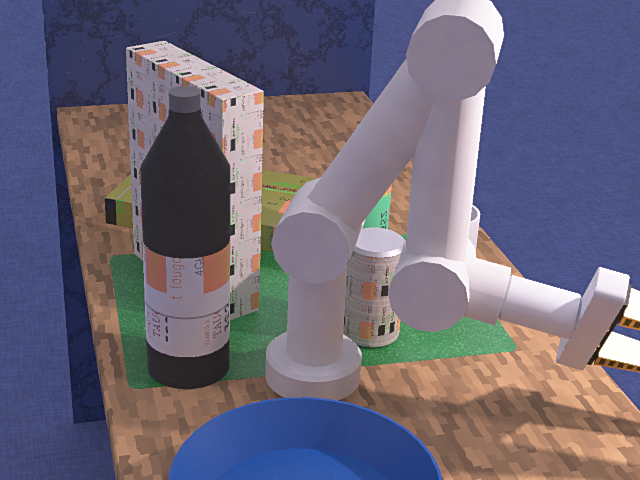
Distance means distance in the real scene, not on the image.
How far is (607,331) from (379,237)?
0.897ft

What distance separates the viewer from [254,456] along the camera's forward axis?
41.25 inches

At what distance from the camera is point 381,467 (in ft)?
3.395

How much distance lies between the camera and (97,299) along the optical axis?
1.298 m

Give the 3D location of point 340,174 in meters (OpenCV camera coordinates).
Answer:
(0.019, -0.061, 1.032)

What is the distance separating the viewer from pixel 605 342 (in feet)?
3.519

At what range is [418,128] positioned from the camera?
99.3cm

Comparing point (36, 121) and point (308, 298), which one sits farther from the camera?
point (36, 121)

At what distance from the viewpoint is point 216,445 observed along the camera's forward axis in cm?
102.5

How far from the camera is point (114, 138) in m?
1.731

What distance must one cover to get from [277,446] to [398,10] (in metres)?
3.966

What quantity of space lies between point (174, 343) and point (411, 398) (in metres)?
0.253

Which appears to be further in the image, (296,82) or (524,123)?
(524,123)

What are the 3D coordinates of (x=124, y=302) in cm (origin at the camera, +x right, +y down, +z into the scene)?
(-23.0, 7.3, 129.4)

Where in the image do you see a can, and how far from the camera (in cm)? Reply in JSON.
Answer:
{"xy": [371, 289], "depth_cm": 119.0}

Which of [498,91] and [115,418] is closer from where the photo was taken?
[115,418]

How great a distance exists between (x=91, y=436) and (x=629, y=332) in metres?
1.233

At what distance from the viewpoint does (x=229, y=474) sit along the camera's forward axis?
102.3 cm
